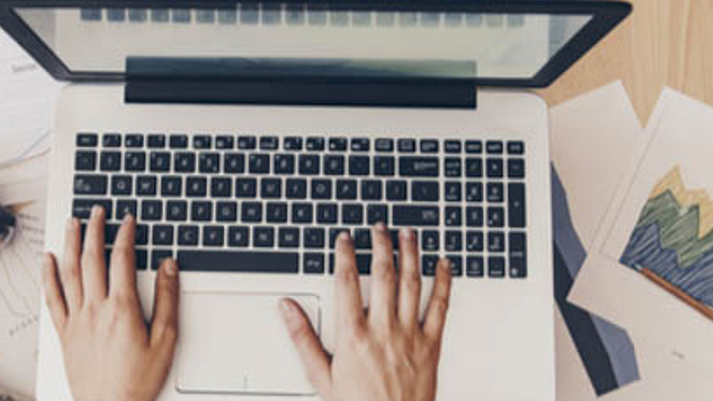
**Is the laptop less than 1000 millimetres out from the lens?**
yep

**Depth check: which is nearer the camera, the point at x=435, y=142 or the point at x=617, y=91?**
the point at x=435, y=142

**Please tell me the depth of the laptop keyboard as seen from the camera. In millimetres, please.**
roughly 673 millimetres

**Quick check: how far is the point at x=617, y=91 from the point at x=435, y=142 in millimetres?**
roughly 218 millimetres

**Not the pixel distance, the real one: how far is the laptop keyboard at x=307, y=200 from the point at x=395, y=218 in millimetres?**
roughly 64 millimetres

